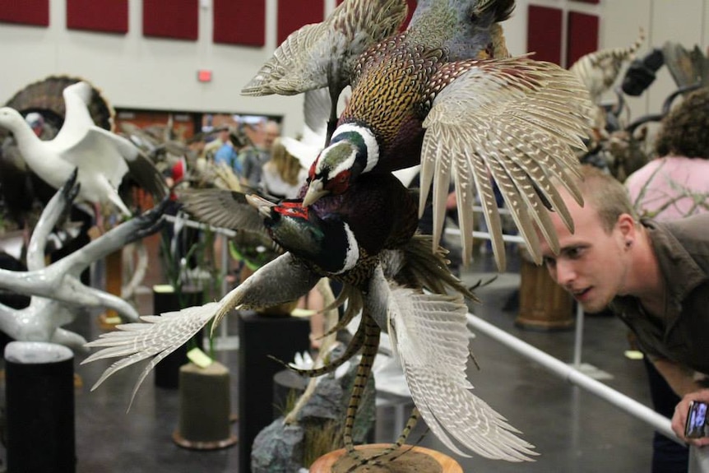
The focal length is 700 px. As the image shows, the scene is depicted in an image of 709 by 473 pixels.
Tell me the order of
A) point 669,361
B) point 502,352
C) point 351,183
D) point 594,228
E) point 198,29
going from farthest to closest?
point 198,29
point 502,352
point 669,361
point 594,228
point 351,183

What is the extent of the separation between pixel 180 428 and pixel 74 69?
20.7 ft

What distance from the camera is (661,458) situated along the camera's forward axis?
2.10 meters

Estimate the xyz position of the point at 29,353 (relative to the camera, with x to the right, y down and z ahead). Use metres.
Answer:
(-1.08, 0.39, 2.34)

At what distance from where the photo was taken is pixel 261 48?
8844 mm

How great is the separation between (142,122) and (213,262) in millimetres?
5623

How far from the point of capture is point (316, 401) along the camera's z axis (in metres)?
2.10

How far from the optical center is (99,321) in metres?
5.00

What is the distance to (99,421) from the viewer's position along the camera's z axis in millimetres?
3344

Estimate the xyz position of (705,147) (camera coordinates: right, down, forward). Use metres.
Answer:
(1.17, -0.30, 2.35)

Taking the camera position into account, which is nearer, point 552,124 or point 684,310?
point 552,124

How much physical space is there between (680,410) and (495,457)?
46 centimetres

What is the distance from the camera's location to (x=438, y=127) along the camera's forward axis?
748mm

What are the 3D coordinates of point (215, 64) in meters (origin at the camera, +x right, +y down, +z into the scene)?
(-1.71, -2.13, 8.71)

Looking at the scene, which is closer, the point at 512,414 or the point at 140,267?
the point at 512,414

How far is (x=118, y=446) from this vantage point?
309 cm

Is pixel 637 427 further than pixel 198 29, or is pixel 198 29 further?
pixel 198 29

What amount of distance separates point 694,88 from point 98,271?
14.9 ft

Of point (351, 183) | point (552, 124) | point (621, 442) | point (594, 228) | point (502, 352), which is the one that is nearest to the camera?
point (552, 124)

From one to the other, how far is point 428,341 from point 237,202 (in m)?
0.51

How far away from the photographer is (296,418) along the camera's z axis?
6.71ft

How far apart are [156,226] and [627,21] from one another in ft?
26.8

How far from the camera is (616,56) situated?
4.13m
